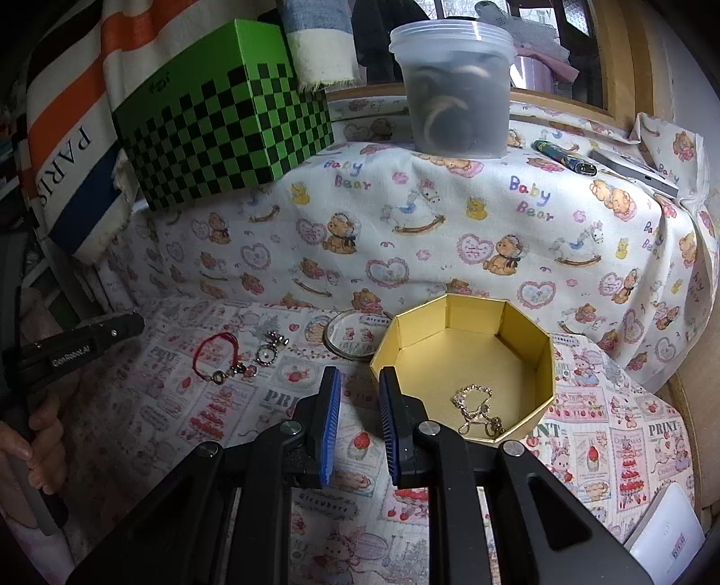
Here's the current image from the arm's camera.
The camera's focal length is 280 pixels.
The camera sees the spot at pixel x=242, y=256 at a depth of 26.2 cm.
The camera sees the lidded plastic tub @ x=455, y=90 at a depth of 13.5 cm.
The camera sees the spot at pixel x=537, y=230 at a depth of 16.2 cm.
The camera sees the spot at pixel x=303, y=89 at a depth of 17.1 cm.
